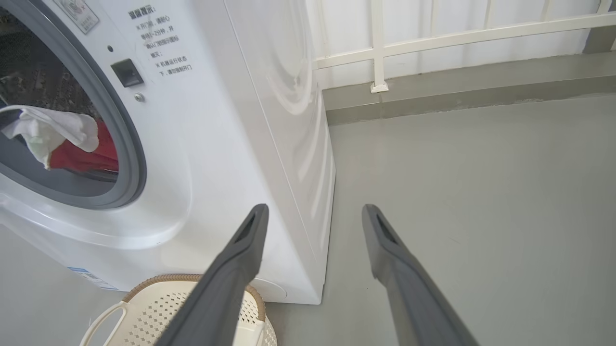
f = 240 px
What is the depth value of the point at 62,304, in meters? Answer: Around 0.641m.
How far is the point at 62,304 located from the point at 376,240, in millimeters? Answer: Around 976mm.
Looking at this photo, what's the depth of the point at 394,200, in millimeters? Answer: Estimated at 671mm.
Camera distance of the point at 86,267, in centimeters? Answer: Roughly 51.5cm from the viewpoint.
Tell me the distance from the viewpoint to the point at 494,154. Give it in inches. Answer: Close to 28.4in.
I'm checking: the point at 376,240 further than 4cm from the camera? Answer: Yes
